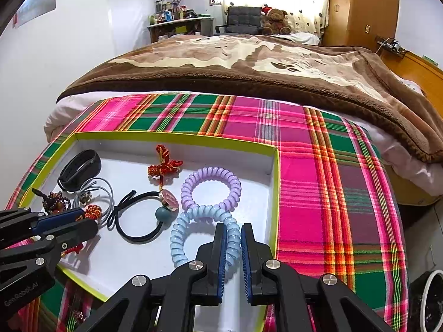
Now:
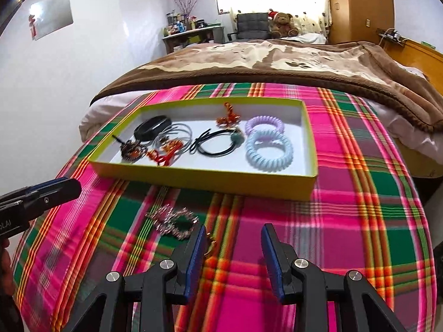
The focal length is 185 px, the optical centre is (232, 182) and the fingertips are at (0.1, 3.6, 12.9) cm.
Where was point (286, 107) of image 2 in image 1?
[249, 154]
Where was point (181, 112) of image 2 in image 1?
[115, 145]
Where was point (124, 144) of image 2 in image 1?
[47, 198]
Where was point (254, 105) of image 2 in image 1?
[203, 148]
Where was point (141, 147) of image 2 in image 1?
[65, 201]
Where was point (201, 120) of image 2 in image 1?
[135, 163]
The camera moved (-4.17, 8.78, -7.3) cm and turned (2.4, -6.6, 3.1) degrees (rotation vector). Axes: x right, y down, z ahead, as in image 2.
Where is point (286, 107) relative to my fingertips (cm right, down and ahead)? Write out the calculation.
Match in image 1: (249, 154)
Lens distortion: too large to triangulate
Estimated depth ≈ 23.9 cm
Right of the camera ≈ 7.7 cm
Down from the camera ≈ -10.7 cm
From the fingertips = (right, down, depth) - fingertips = (7.7, -10.7, 23.9) - (0.1, 3.6, 12.9) = (7.6, -14.3, 11.0) cm
Between the fingers? no
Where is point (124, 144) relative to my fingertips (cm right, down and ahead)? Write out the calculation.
Match in image 1: (47, 198)
Lens distortion: too large to triangulate
Estimated depth ≈ 22.1 cm
Right of the camera ≈ -14.8 cm
Down from the camera ≈ -5.3 cm
From the fingertips = (right, down, depth) - fingertips = (-14.8, -5.3, 22.1) - (0.1, 3.6, 12.9) = (-14.9, -8.9, 9.2) cm
Between the fingers? no
